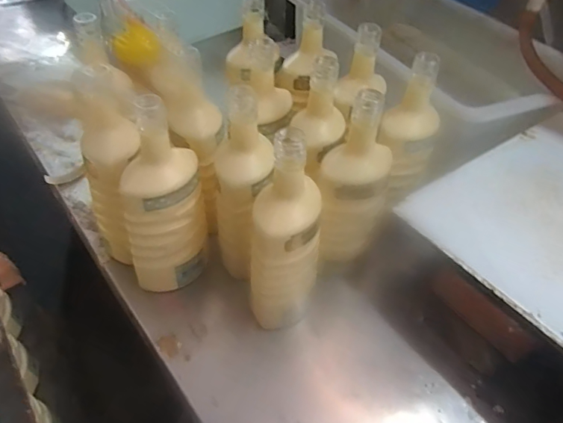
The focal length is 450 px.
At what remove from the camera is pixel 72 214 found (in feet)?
2.251

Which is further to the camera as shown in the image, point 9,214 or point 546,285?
point 9,214

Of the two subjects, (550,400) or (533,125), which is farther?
(533,125)

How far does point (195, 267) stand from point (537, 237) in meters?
0.419

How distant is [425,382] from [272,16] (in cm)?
88.0

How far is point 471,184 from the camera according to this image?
1.905 feet

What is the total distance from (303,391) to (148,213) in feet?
0.854

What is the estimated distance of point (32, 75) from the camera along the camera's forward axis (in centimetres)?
98.0

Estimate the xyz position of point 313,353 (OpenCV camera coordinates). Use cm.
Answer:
(3.8, 16.9, 53.2)

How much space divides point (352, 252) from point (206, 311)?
20.7 centimetres

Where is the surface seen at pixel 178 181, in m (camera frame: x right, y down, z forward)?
(-0.114, -0.032, 0.491)

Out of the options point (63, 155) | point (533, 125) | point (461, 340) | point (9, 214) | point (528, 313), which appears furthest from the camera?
point (9, 214)

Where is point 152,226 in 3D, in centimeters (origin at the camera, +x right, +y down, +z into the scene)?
(-14.6, 1.7, 50.7)

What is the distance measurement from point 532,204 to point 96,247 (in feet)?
1.925

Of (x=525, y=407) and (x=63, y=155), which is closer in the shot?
(x=525, y=407)

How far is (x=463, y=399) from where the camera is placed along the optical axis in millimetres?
502

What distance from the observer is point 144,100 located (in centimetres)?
45.4

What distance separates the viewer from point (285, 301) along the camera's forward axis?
1.722ft

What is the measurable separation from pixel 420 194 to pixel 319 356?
0.232m

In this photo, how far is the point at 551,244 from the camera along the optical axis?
1.675ft

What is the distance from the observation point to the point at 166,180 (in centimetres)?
48.2

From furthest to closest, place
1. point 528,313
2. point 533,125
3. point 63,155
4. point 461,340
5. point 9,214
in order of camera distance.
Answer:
point 9,214
point 63,155
point 533,125
point 461,340
point 528,313

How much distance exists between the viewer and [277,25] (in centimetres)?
107.3
